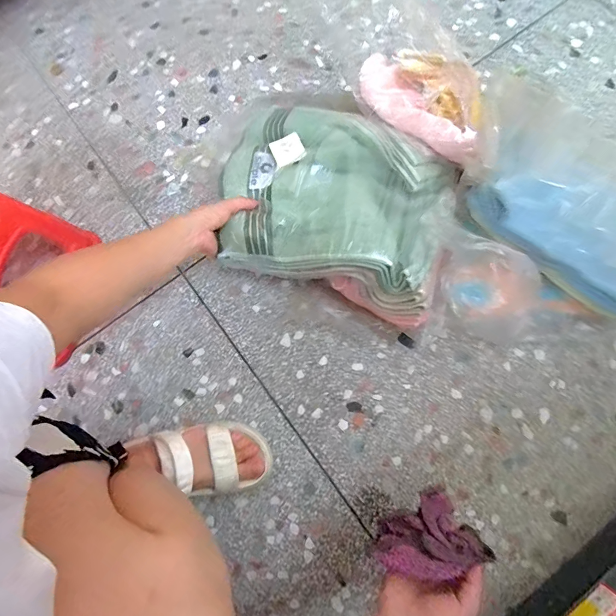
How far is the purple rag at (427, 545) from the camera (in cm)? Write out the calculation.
Edge pixels: (397, 510), (456, 589)
Actual size ≈ 10.7 cm
Apparent size = √((456 - 397)² + (589 - 510)²) = 99 px
Focal length ≈ 370 px
Distance = focal length · actual size / apparent size = 370 · 10.7 / 99 = 40.0 cm
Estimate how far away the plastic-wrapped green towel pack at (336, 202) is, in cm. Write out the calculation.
Edge pixels: (223, 166), (440, 244)
Actual size ≈ 37.0 cm
Apparent size = √((440 - 223)² + (244 - 166)²) = 231 px
Distance = focal length · actual size / apparent size = 370 · 37.0 / 231 = 59.3 cm
